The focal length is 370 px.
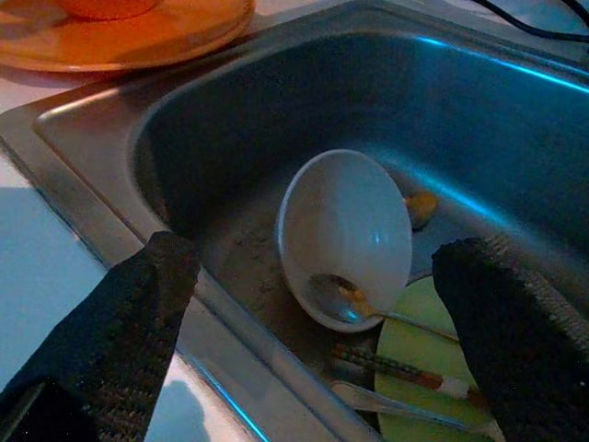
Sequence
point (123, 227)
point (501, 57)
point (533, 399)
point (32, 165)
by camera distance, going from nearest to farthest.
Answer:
1. point (533, 399)
2. point (123, 227)
3. point (32, 165)
4. point (501, 57)

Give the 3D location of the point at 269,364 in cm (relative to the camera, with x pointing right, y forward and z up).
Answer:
(-1.1, 14.3, -5.7)

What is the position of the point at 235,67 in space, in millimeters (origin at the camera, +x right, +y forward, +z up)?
(-53, 316, 128)

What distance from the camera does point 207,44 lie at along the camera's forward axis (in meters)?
0.290

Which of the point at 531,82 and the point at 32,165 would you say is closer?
the point at 32,165

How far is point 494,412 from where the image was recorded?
0.259 feet

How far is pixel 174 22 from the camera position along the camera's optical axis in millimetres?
338

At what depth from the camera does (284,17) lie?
394 millimetres

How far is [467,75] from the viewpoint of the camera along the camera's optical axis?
378 mm

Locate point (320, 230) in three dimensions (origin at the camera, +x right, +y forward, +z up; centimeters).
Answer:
(2.3, 34.9, -1.3)

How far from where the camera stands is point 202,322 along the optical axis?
5.97 inches

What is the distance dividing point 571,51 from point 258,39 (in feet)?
1.012

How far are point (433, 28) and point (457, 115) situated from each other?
0.097 meters

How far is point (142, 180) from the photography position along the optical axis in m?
0.234

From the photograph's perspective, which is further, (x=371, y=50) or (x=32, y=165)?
(x=371, y=50)

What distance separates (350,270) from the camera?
0.361 metres

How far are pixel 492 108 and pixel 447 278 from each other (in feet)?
1.149

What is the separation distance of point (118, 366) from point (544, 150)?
1.373ft

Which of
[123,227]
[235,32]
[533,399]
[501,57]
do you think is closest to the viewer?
[533,399]

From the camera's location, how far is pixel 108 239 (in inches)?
7.00

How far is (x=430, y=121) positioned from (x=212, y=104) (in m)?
0.253

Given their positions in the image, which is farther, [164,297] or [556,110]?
[556,110]

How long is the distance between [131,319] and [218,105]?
27.7 centimetres
